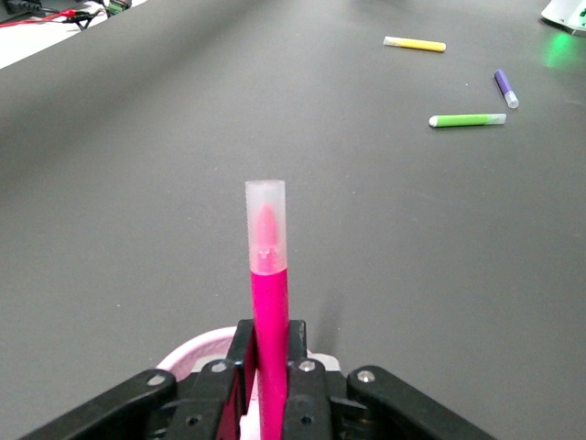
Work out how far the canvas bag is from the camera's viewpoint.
I don't see any canvas bag in this image.

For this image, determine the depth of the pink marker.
Approximately 5.5 in

